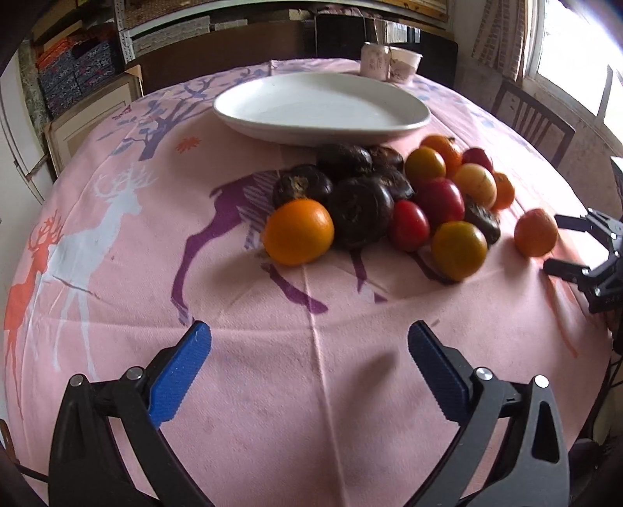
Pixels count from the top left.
Report the depth value at the spot at pixel (285, 403).
3.8 in.
What depth would a depth sensor at the camera report for the spot at pixel (300, 223)?
4.8 in.
So how far away from us is the spot at pixel (134, 218) in this picture?
6.6 in.
Give me the depth of the spot at pixel (220, 155).
8.4 in.
If I'm looking through this camera, how far away is the spot at pixel (327, 407)?
3.8 in.
